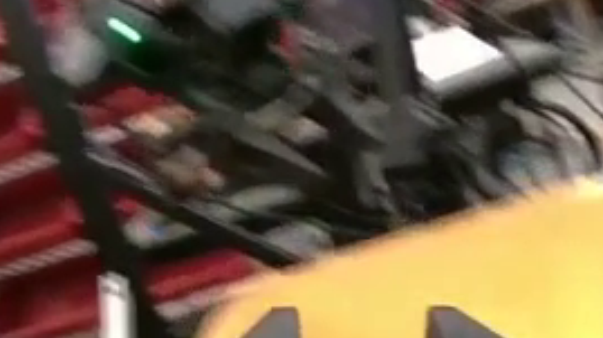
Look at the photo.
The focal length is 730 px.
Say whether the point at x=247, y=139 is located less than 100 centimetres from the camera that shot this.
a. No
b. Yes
b

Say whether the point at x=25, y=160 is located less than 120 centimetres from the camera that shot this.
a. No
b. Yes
a

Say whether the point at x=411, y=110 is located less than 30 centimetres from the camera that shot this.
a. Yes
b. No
b

